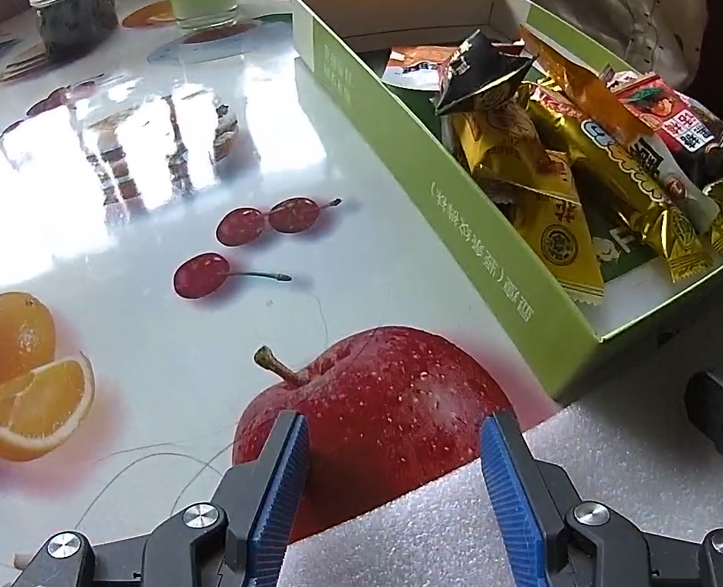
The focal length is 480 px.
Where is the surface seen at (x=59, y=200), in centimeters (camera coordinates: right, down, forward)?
(-13.9, -4.3, 18.4)

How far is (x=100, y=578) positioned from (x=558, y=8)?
0.709m

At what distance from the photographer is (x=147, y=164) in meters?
0.197

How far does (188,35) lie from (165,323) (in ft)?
0.802

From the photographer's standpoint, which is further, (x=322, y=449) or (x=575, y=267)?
(x=575, y=267)

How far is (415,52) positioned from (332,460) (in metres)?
0.194

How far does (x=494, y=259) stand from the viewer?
0.143 meters

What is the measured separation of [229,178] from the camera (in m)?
0.191

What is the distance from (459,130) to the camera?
0.151 metres

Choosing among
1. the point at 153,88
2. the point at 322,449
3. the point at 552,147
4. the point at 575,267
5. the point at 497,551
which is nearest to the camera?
the point at 497,551

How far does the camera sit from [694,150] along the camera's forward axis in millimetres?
144

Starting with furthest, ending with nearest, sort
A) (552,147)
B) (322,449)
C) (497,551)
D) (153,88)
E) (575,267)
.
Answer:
1. (153,88)
2. (552,147)
3. (575,267)
4. (322,449)
5. (497,551)

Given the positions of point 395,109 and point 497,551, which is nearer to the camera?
point 497,551

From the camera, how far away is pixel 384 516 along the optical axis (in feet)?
0.364

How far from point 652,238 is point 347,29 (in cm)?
21.1

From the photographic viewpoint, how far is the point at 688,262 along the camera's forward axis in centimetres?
15.3

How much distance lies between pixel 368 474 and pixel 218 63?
0.247 m

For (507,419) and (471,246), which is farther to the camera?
(471,246)

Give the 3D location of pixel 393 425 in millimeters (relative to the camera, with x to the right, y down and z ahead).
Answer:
(9, 38, 132)

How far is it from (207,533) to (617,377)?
0.127 meters

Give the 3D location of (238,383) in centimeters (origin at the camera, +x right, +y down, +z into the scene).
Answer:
(-3.7, 2.7, 13.8)

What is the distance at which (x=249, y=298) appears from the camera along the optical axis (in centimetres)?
15.6

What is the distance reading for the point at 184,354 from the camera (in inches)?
5.62
